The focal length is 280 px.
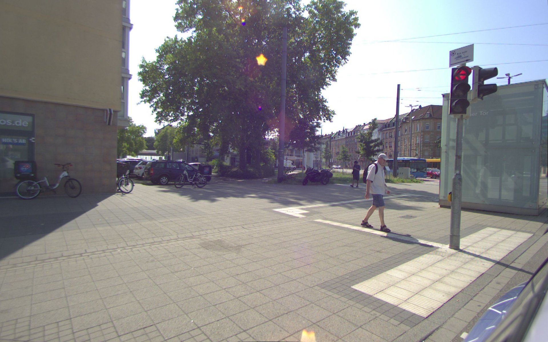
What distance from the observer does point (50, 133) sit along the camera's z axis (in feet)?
33.4

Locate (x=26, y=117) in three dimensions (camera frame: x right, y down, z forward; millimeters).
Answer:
(-8428, -1673, 9796)

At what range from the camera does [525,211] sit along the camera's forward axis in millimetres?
9110

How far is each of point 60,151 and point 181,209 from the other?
5.64 m

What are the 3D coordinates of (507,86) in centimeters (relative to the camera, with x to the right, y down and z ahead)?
(791, -260, 945)

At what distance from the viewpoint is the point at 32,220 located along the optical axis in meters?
6.64

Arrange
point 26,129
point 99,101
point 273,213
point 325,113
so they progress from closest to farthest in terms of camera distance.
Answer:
point 273,213 → point 26,129 → point 99,101 → point 325,113

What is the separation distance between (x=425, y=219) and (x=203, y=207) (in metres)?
6.50

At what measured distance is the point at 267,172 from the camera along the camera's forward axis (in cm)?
3221

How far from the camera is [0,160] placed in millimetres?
9407

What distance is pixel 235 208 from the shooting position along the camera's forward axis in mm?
8967

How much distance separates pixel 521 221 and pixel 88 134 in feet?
47.4

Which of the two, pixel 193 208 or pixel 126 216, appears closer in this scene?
pixel 126 216

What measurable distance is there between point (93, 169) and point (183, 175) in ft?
14.4

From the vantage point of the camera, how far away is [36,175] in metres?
9.63

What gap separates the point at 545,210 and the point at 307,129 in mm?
14983

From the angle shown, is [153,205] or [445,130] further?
[445,130]

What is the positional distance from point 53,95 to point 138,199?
4714 millimetres

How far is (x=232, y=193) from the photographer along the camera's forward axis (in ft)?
40.3

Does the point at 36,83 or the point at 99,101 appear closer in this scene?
the point at 36,83

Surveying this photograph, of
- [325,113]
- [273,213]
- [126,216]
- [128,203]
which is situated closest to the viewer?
[126,216]

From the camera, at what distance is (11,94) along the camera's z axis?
9.42m

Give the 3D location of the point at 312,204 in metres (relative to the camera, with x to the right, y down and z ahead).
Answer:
(1.56, 1.29, 10.37)
